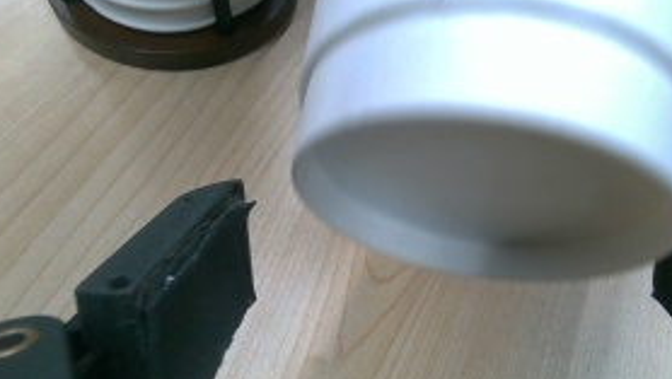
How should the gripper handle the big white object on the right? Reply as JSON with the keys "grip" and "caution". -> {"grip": "close the fingers evenly on opposite sides of it", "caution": "squeeze gently, since its smooth surface could slip or dent"}
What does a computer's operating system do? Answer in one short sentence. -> It manages the hardware and lets other programs run.
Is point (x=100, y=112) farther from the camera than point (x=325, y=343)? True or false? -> True.
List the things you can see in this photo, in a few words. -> White cylindrical object, dark round base with white item, wooden surface, black gripper fingers
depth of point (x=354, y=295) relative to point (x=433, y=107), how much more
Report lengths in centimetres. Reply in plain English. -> Point (x=354, y=295) is farther by 12.0 centimetres.
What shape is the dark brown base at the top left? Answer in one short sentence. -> The part of it in view looks round, like a disc.
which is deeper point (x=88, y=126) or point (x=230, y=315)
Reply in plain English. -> The more distant is point (x=88, y=126).
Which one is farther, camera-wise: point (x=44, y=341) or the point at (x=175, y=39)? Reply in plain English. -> The point at (x=175, y=39) is further.
